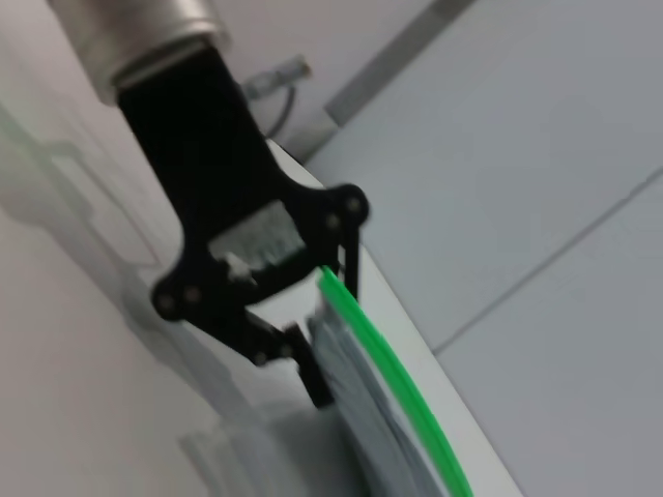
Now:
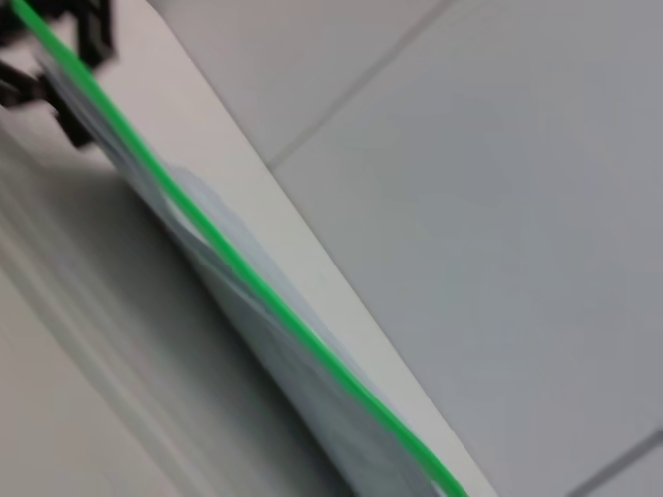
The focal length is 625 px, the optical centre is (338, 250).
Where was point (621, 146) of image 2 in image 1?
out of view
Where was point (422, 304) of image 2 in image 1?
out of view
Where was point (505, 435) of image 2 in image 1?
out of view
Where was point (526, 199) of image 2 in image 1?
out of view
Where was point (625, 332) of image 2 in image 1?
out of view
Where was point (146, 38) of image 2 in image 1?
hidden
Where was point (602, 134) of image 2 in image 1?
out of view
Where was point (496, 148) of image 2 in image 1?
out of view
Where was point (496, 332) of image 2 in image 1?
out of view
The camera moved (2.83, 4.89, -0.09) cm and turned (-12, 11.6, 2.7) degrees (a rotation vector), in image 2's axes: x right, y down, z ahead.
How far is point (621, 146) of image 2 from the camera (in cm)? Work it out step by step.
Same point in image 1: out of view, so can't triangulate
Depth by eye ~ 45.7 cm
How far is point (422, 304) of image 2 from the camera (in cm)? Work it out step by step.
Same point in image 1: out of view, so can't triangulate
Depth by eye ~ 52.9 cm
